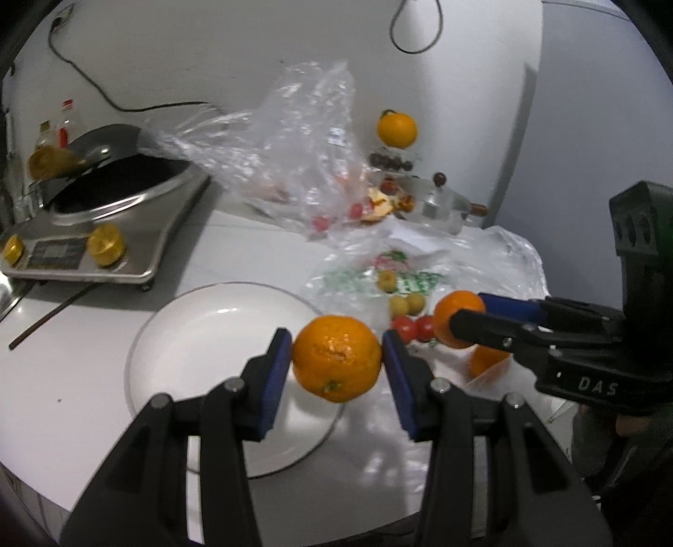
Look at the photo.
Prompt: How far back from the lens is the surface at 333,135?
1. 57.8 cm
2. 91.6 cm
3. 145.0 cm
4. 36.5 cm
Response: 4

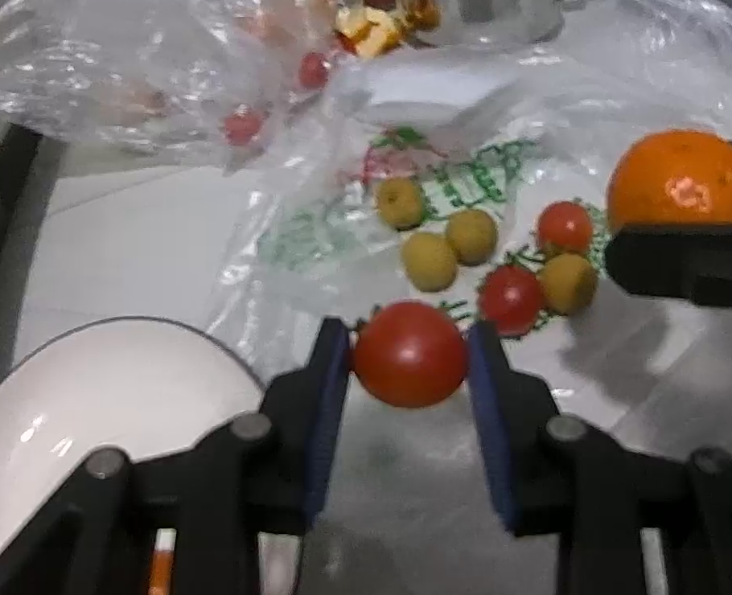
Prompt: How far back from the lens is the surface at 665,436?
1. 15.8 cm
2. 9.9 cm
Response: 1

